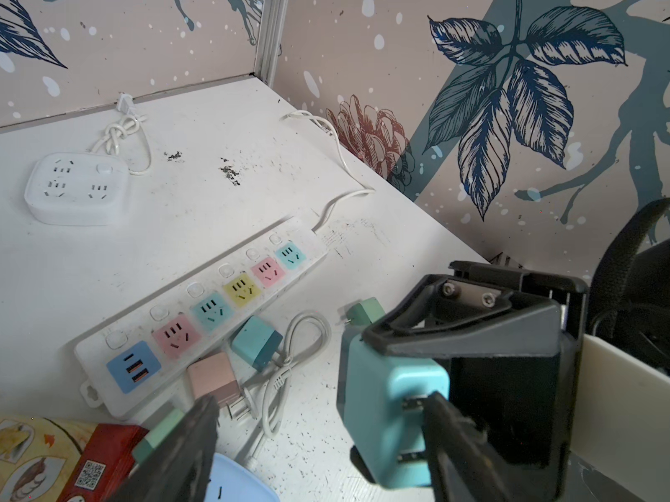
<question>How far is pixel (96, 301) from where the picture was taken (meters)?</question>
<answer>It's 0.299 m away.</answer>
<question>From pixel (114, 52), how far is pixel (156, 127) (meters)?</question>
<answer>Straight line: 0.132 m.</answer>
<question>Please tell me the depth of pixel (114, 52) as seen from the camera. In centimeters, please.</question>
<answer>I'd estimate 45.4 cm.</answer>
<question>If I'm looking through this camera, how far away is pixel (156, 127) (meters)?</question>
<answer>It's about 0.475 m away.</answer>
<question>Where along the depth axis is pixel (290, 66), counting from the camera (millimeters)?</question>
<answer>Somewhere near 699 mm.</answer>
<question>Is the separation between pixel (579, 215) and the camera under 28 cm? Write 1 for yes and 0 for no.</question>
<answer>0</answer>
